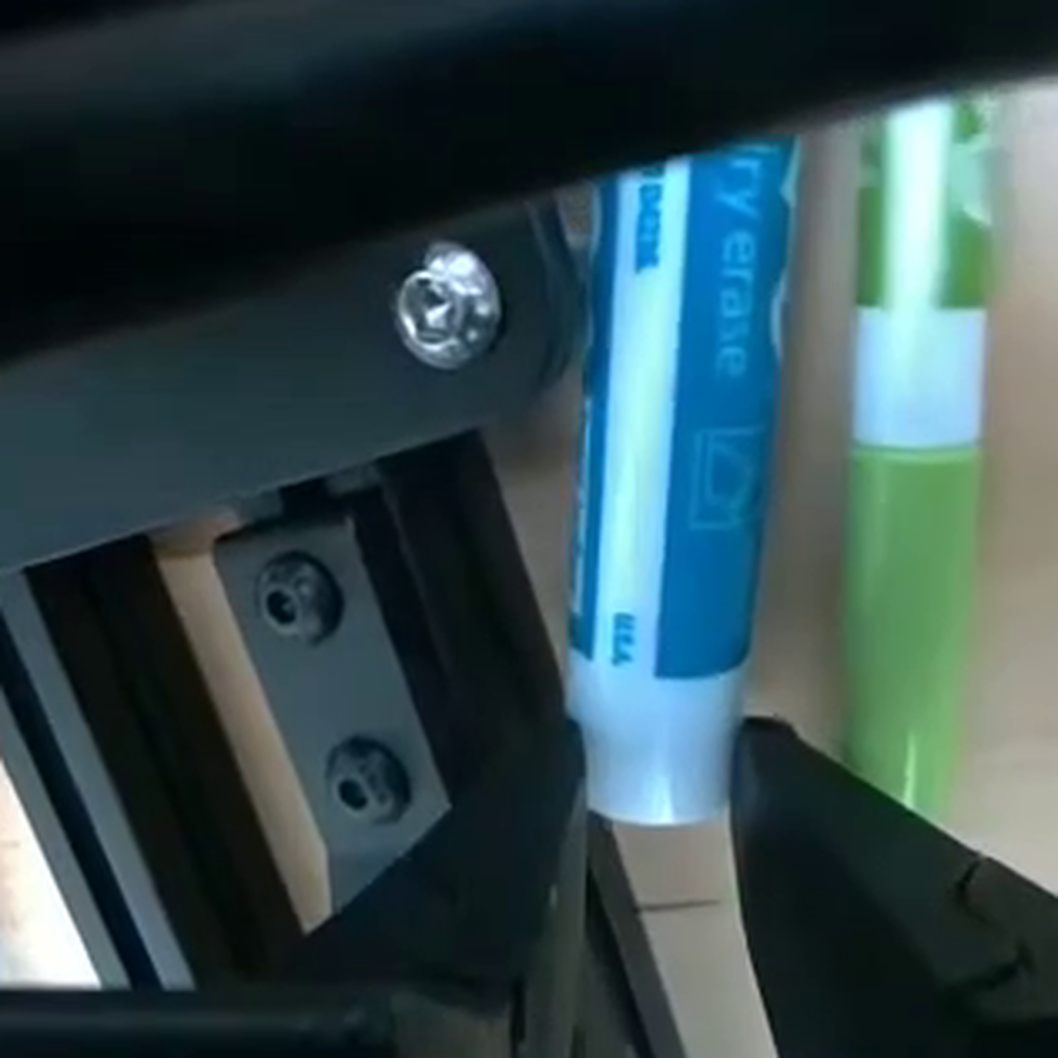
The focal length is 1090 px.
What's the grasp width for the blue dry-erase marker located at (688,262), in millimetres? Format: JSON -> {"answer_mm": 16}
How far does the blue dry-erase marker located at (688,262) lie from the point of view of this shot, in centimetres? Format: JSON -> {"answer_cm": 8.5}
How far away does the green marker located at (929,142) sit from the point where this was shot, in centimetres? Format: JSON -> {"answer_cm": 8.5}
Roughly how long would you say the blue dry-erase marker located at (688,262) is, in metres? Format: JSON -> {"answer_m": 0.058}
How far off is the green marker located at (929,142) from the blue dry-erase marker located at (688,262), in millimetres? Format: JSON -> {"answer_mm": 21}
